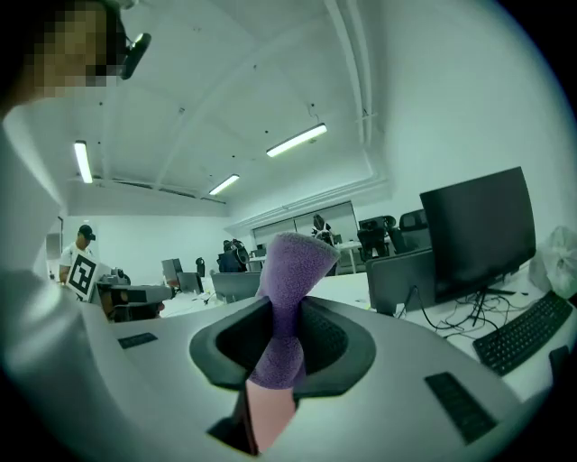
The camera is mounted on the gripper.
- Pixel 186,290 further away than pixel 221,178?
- No.
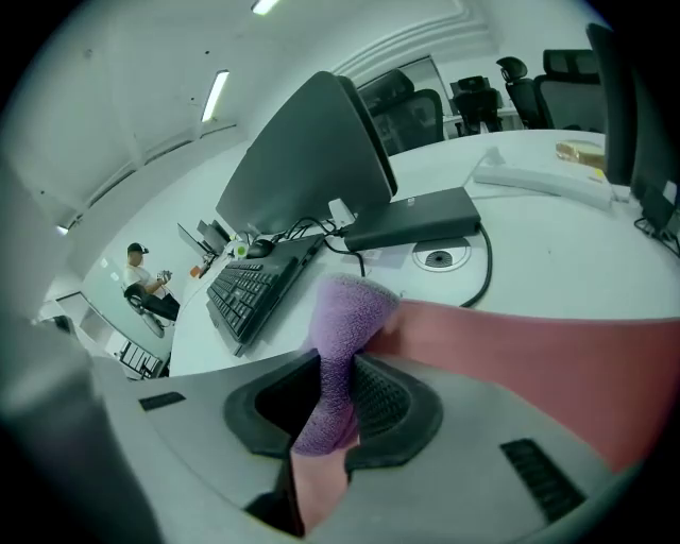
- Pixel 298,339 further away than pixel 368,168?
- No.
